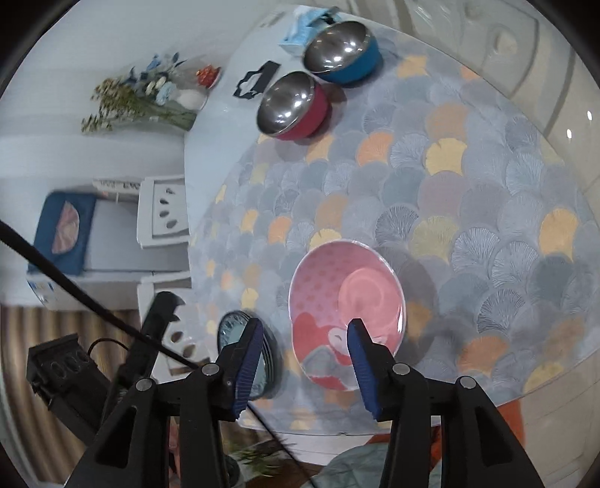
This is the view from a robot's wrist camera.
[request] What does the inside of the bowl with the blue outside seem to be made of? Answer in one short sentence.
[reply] It seems to be made of shiny metal, perhaps stainless steel.
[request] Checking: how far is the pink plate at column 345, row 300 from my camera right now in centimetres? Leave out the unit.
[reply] 27.1
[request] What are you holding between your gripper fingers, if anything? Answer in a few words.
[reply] Nothing, the fingers are open
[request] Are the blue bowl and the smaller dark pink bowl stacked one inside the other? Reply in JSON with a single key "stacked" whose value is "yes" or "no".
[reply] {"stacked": "no"}
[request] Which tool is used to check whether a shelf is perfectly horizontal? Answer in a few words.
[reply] A spirit level
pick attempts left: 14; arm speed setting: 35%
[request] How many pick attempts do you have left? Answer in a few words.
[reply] 14 pick attempts
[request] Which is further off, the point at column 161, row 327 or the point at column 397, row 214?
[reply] point at column 397, row 214
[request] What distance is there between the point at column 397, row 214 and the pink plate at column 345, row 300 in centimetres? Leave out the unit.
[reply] 12.0
